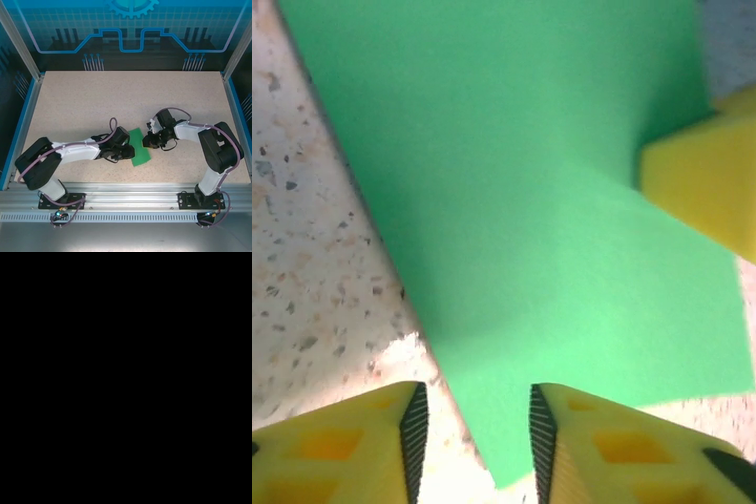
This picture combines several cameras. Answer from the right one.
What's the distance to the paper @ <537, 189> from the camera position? 11.5 centimeters
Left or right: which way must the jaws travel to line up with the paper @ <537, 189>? right
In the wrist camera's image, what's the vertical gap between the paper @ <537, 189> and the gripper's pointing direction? 3.6 centimeters up
